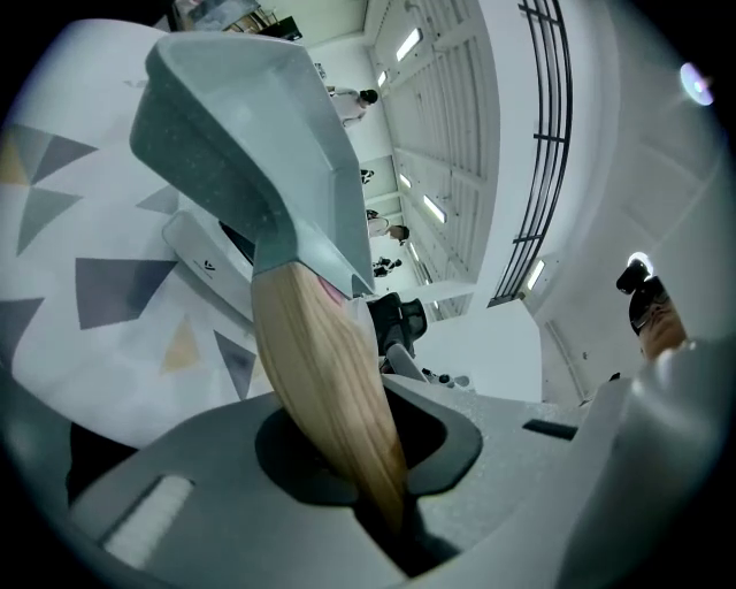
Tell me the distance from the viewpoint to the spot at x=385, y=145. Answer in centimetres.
491
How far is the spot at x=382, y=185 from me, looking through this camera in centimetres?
609
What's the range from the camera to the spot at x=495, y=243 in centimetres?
203
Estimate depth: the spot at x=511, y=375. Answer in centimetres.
249
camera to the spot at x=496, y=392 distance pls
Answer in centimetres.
243
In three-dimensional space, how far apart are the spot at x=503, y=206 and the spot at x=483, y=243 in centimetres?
61
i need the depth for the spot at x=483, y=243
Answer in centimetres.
215
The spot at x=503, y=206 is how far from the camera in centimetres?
163
